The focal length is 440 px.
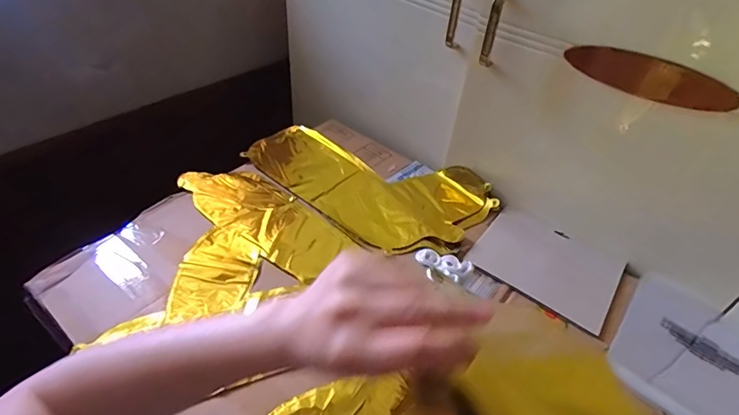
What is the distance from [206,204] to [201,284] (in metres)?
0.144

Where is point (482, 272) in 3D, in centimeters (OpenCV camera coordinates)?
(16.1, 9.1, 61.9)

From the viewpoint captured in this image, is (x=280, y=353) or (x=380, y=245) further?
(x=380, y=245)

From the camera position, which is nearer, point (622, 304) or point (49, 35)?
point (622, 304)

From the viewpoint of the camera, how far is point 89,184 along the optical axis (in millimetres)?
990

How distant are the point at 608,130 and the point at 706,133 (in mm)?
119

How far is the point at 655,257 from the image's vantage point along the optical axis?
655mm

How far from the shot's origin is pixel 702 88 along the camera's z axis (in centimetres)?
48.9

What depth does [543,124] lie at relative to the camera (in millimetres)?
670

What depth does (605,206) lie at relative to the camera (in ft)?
2.165

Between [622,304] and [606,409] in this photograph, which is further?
[622,304]

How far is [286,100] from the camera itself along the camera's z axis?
1.114 metres

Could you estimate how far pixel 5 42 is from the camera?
72.6cm

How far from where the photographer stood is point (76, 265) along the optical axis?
60.3 centimetres

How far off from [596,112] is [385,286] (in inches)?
20.44

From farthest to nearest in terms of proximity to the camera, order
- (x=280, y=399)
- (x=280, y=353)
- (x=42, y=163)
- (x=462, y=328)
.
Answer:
1. (x=42, y=163)
2. (x=280, y=399)
3. (x=280, y=353)
4. (x=462, y=328)

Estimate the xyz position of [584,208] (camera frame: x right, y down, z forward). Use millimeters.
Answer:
(336, 0, 676)

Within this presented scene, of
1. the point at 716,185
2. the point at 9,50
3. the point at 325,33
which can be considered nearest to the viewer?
the point at 716,185

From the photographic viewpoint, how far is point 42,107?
33.90 inches

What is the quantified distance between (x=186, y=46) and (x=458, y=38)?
0.564 meters

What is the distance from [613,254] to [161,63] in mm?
906

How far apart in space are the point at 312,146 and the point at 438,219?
0.289 m

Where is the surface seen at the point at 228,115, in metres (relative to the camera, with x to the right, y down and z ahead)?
(-0.352, -0.232, 1.089)
